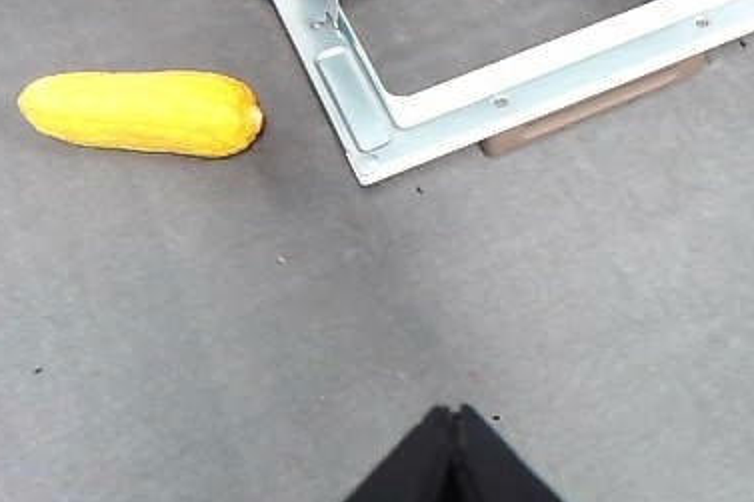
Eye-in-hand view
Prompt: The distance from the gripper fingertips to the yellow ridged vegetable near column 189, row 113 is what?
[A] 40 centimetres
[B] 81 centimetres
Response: [A] 40 centimetres

